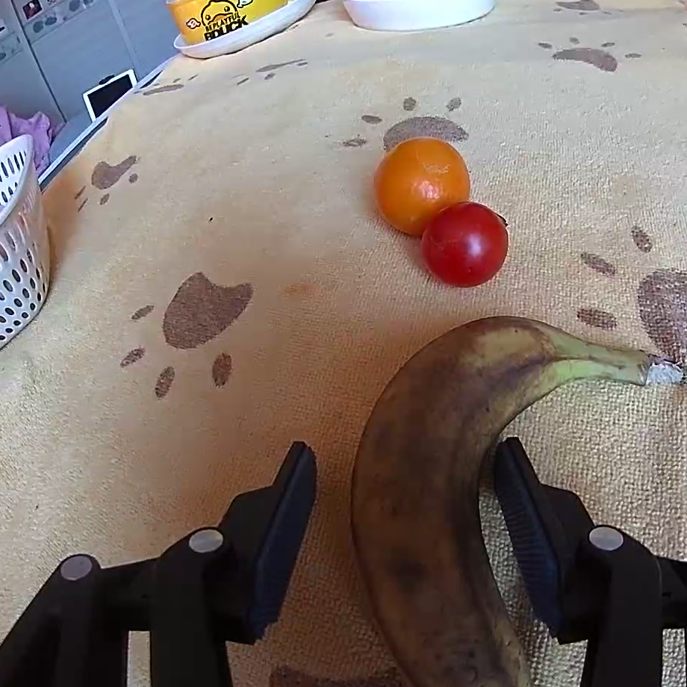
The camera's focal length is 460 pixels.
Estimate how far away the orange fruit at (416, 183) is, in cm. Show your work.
Actual size ≈ 3.7 cm
Opposite edges: (380, 211), (458, 152)
Apparent size = √((458 − 380)² + (211 − 152)²) = 98 px
Depth = focal length × actual size / apparent size = 460 × 3.7 / 98 = 17.4 cm
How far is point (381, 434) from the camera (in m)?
0.108
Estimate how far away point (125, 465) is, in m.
0.138
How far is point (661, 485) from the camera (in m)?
0.108
